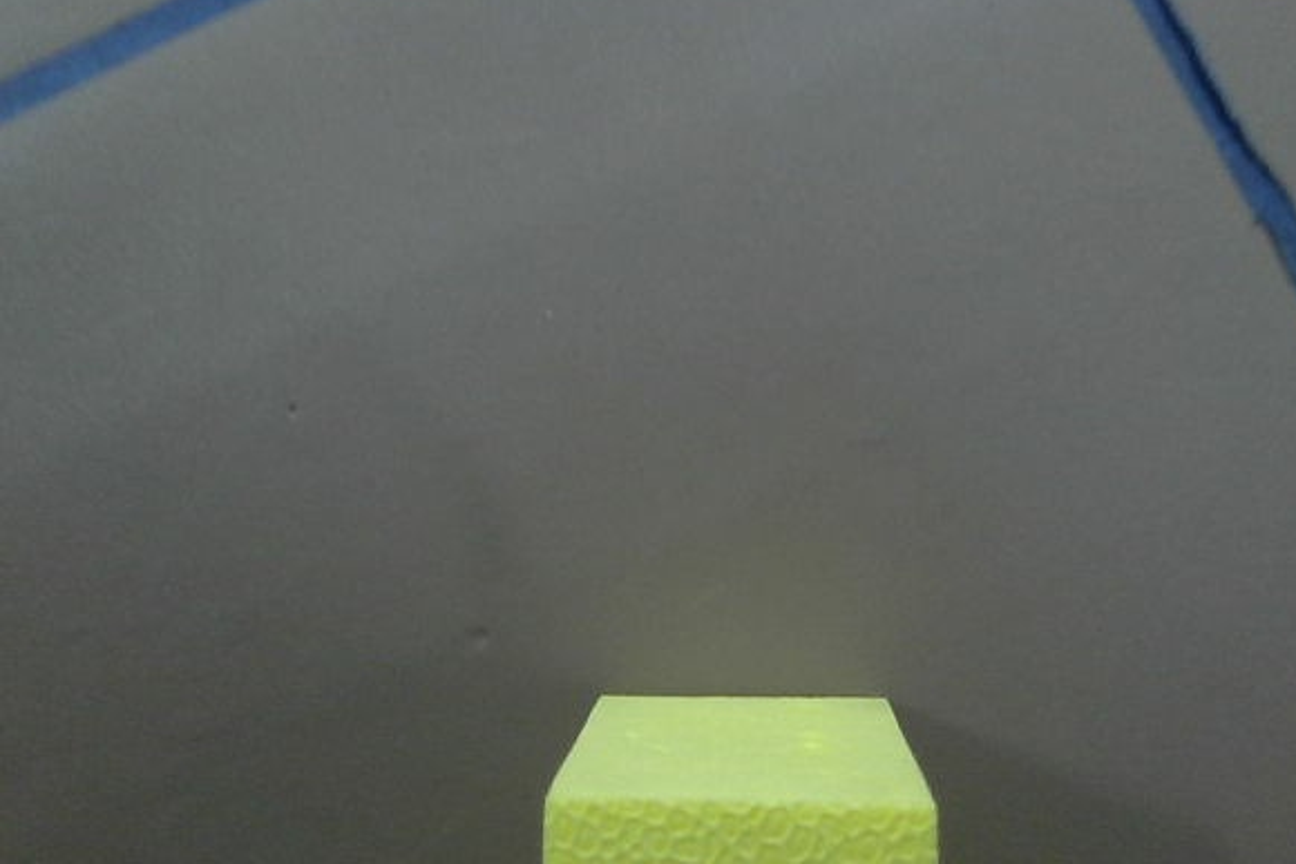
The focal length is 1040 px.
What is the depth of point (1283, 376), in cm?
22.2
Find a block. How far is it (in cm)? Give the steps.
Pixel: (666, 780)
Edges: (555, 780), (923, 780)
Apparent size = 923 - 555 = 368 px
Physical size ≈ 5.9 cm
Depth = focal length * physical size / apparent size = 1040 * 5.9 / 368 = 16.7 cm
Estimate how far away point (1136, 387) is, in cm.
22.3
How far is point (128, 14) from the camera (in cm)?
24.0
